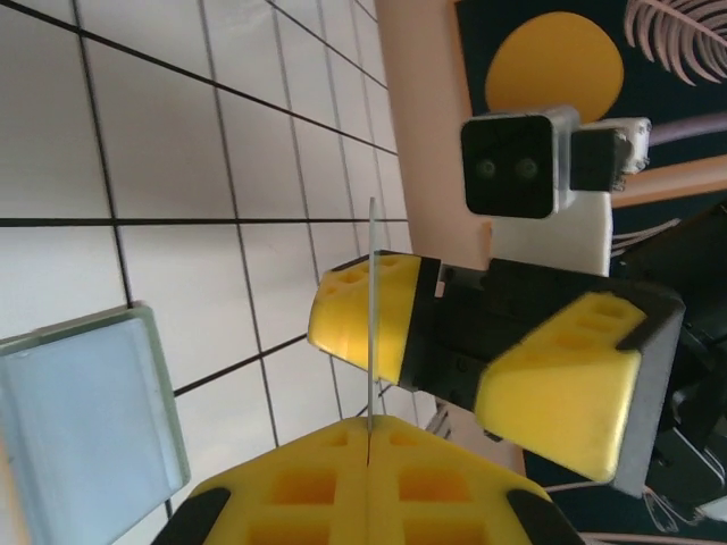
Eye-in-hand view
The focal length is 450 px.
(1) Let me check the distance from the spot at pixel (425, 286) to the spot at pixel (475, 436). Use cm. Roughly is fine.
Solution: About 61 cm
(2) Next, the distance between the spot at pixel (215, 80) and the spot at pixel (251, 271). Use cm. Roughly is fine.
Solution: About 14 cm
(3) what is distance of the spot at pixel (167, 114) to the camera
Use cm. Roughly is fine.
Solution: About 28 cm
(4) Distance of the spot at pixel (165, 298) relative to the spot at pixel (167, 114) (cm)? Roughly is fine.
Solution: About 11 cm
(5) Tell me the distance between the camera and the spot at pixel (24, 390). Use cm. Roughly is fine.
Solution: About 18 cm
